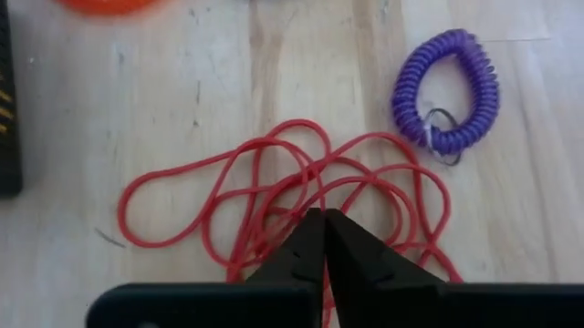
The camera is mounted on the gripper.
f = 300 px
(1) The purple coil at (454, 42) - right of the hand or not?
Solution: yes
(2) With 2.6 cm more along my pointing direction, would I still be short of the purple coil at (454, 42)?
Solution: yes
